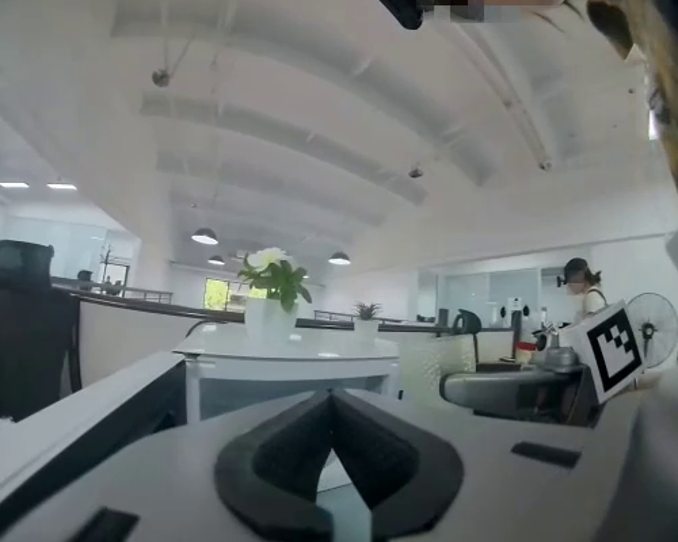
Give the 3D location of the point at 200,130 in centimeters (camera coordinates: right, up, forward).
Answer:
(-215.5, 227.5, 250.4)

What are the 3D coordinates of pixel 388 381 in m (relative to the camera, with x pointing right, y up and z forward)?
(0.084, -0.182, 0.308)

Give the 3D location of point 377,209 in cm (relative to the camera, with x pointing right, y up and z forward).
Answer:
(88.9, 141.7, 458.7)

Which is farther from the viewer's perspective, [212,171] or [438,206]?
[438,206]

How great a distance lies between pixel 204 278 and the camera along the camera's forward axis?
491.1 centimetres

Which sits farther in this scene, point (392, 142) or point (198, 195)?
point (198, 195)

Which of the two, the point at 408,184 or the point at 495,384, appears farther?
the point at 408,184

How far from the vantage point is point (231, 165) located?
3307 mm

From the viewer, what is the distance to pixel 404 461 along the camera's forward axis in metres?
0.050

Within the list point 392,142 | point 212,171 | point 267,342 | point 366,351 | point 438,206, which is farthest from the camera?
point 438,206

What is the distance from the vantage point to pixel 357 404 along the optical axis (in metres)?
0.085

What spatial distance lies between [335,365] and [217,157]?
4.168 meters

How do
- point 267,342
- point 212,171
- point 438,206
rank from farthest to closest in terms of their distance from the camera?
point 438,206 > point 212,171 > point 267,342

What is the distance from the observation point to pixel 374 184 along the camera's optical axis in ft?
12.489

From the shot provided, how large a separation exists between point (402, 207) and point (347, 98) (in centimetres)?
275.3

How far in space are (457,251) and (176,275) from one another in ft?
21.439

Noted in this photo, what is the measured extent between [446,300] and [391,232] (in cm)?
221.2

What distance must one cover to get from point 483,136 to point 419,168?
1.172 meters

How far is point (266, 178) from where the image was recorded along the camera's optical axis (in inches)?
146.16

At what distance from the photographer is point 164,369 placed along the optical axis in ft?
0.411

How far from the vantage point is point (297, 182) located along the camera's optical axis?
3.869m

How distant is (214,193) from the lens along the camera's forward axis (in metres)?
3.797

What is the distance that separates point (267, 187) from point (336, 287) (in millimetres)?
3351
